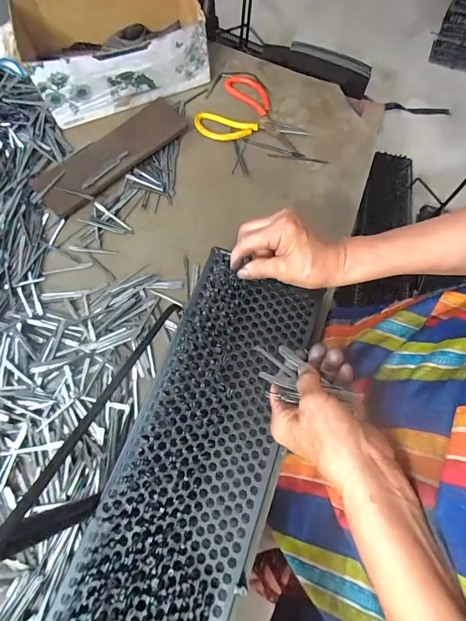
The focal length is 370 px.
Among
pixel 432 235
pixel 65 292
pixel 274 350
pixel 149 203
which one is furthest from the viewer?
pixel 149 203

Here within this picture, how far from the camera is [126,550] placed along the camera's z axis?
35.6cm

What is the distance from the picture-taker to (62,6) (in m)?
0.587

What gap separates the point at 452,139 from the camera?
1.283 metres

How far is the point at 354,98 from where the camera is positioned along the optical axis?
2.068 ft

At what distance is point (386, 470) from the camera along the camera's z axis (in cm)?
28.5

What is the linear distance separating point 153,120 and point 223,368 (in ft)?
1.451

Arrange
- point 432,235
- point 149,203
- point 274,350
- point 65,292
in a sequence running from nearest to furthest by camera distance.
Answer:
point 432,235
point 274,350
point 65,292
point 149,203

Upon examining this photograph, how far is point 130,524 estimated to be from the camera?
1.184 ft

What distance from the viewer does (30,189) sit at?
0.554 meters

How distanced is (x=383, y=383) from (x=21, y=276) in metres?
0.473

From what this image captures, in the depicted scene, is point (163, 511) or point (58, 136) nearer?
point (163, 511)

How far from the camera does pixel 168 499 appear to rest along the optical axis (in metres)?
0.368

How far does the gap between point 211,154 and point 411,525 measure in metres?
0.533

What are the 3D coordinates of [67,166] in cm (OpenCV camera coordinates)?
(-25.7, -22.6, 55.7)

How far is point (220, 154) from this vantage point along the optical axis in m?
0.584

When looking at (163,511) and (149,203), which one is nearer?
(163,511)

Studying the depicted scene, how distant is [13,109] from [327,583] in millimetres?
804

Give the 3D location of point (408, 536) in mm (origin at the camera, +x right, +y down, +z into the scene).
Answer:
(116, 147, 264)

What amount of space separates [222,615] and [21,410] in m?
0.294

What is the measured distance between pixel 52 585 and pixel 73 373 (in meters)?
0.206

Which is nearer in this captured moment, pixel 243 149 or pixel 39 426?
pixel 39 426

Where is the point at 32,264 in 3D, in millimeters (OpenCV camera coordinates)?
(-278, -67, 514)
